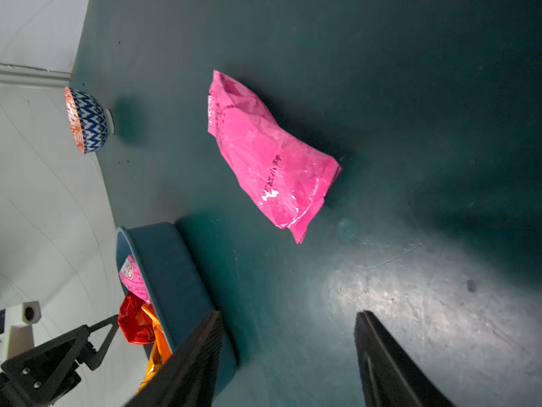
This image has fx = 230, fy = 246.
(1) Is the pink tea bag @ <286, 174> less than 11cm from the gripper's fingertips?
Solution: yep
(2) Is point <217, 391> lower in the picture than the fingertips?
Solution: yep
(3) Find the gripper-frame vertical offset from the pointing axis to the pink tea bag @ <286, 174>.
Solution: up by 4.0cm
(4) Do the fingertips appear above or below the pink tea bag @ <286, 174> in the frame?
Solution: below
